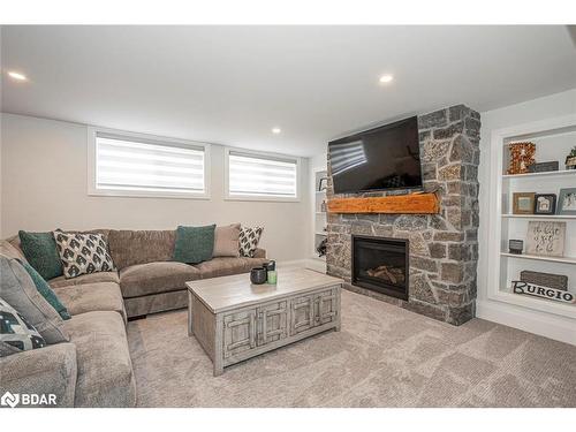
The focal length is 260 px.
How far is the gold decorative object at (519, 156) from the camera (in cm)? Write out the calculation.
Endpoints: (521, 141), (521, 173)
Actual size ≈ 31.2 cm
Apparent size = 173 − 141 = 32 px
Depth = focal length × actual size ÷ apparent size = 260 × 31.2 ÷ 32 = 253.5 cm
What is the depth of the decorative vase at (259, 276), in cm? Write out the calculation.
Endpoints: (258, 267), (258, 284)
Actual size ≈ 15.2 cm
Apparent size = 284 − 267 = 17 px
Depth = focal length × actual size ÷ apparent size = 260 × 15.2 ÷ 17 = 232.5 cm
